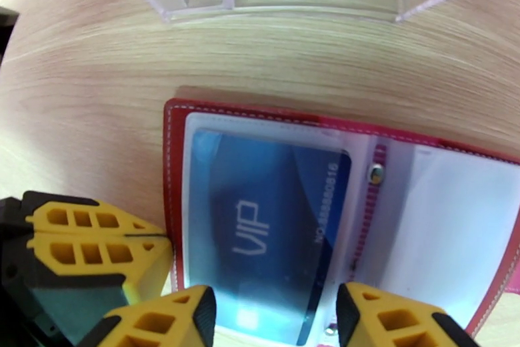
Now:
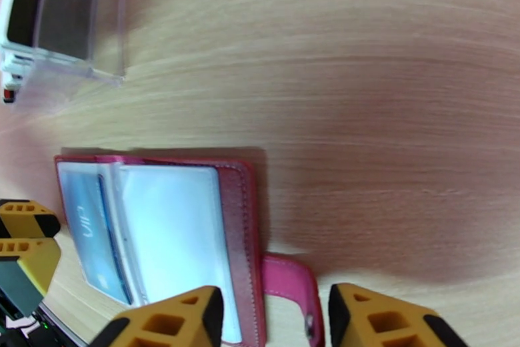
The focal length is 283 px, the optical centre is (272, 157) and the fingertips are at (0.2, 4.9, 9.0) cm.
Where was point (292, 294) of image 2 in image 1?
out of view
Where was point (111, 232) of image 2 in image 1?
[329, 248]
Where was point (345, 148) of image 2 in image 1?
out of view
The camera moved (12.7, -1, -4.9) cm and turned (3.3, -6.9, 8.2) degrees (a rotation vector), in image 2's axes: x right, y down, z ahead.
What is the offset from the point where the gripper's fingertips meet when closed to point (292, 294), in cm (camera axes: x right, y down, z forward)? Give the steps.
Match in image 1: out of view, so can't triangulate
Estimated depth ≈ 11.3 cm
Right of the camera ≈ 0.9 cm
Down from the camera ≈ 6.0 cm
From the fingertips = (right, down, depth) - fingertips = (0.9, 6.0, 11.3) - (0.2, 4.9, 9.0) = (0.7, 1.1, 2.3) cm
Between the fingers? no
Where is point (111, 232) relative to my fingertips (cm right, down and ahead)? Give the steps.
Match in image 1: (329, 248)
Lens distortion: too large to triangulate
Estimated depth ≈ 13.6 cm
Right of the camera ≈ -9.2 cm
Down from the camera ≈ 4.3 cm
From the fingertips = (right, down, depth) - fingertips = (-9.2, 4.3, 13.6) - (0.2, 4.9, 9.0) = (-9.4, -0.6, 4.6) cm
Between the fingers? no
